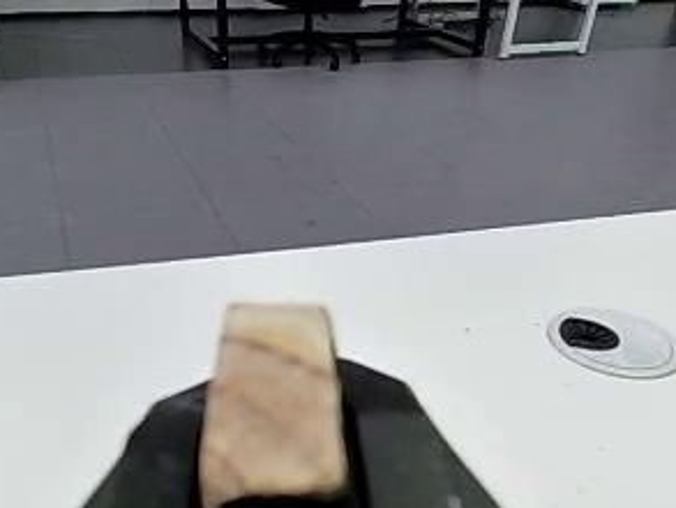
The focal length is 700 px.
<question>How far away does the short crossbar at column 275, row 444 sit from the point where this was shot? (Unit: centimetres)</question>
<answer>~6.5 centimetres</answer>
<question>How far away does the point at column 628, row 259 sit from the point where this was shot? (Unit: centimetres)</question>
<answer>~41.7 centimetres</answer>
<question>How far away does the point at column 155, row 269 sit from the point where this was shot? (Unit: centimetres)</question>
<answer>~36.1 centimetres</answer>
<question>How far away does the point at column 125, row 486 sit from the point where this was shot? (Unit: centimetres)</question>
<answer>~6.3 centimetres</answer>
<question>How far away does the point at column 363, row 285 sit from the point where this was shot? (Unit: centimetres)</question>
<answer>~36.4 centimetres</answer>
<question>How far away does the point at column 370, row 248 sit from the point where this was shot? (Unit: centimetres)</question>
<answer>~40.3 centimetres</answer>
